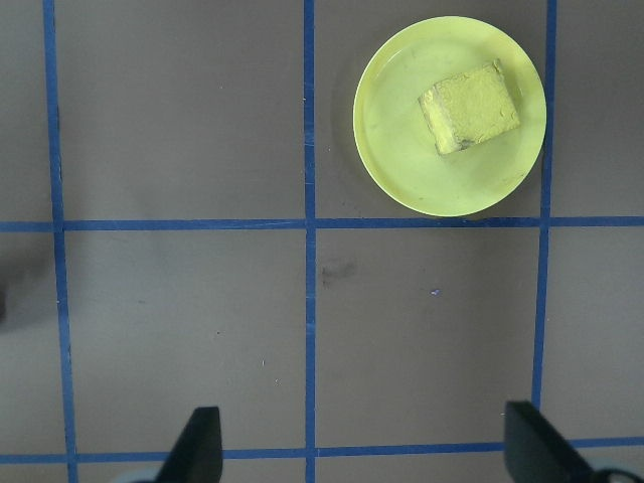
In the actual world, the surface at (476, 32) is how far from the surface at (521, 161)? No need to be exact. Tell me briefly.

Close to 13 centimeters.

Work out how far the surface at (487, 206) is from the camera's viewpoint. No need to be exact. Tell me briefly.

45 centimeters.

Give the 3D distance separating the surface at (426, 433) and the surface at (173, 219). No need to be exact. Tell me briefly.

My estimate is 34 centimeters.

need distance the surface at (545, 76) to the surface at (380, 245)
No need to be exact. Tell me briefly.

~23 centimeters

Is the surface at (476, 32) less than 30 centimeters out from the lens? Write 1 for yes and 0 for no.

0

